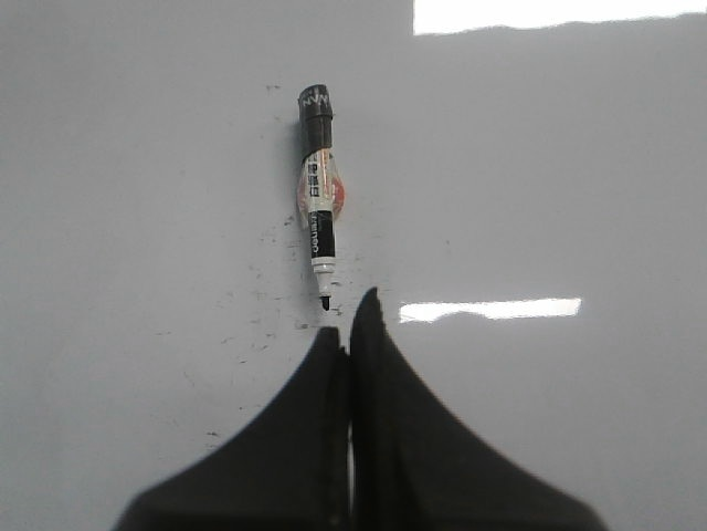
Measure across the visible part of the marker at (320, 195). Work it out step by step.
True span ~ 13.3 cm
Edges: (320, 84), (320, 301)
Span in the image = 301 - 84 = 217 px
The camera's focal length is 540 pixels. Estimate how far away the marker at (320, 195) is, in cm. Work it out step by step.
Depth = focal length * true span / span in the image = 540 * 13.3 / 217 = 33.1 cm
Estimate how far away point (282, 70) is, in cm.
36.8
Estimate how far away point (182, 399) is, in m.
0.328
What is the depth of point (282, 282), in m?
0.341
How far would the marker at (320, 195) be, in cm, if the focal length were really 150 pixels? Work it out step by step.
Depth = focal length * true span / span in the image = 150 * 13.3 / 217 = 9.2 cm
